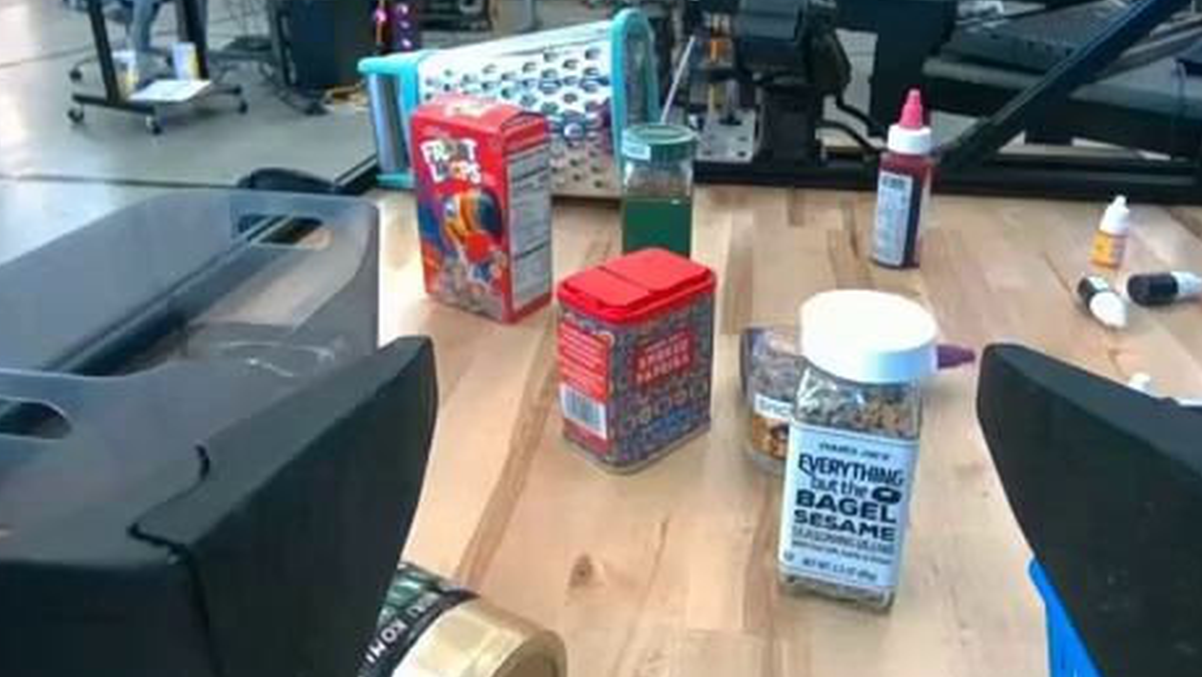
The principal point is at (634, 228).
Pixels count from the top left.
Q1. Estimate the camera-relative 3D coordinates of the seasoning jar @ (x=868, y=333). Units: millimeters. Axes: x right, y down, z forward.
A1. (83, 37, 299)

